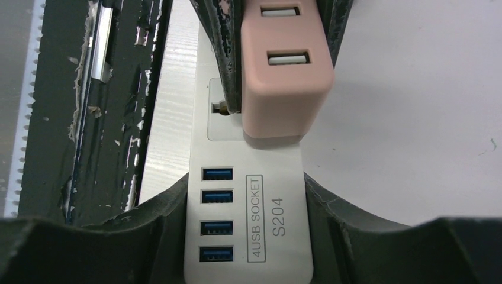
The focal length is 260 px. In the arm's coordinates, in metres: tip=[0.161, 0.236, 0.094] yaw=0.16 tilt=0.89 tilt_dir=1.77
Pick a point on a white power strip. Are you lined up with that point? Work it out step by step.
White power strip: pixel (248, 235)
Going straight down, the gripper lands at: (247, 171)
Error right in the picture: about 0.004 m
Error up in the picture: about -0.020 m
Picture right, in the arm's axes = (cos(yaw), sin(yaw)) = (cos(0.16), sin(0.16)) = (0.987, 0.159)
Picture up, in the arm's axes = (-sin(yaw), cos(yaw)) = (-0.159, 0.987)
Move = error right * picture right + error up * picture up = 0.004 * (0.987, 0.159) + (-0.020) * (-0.159, 0.987) = (0.007, -0.019) m
Target = tip + move = (0.161, 0.236) + (0.007, -0.019) = (0.168, 0.217) m
Distance to move = sqrt(0.007^2 + (-0.019)^2) = 0.02025 m
Lined up (within 0.02 m)? 0.02025 >= 0.02, so no
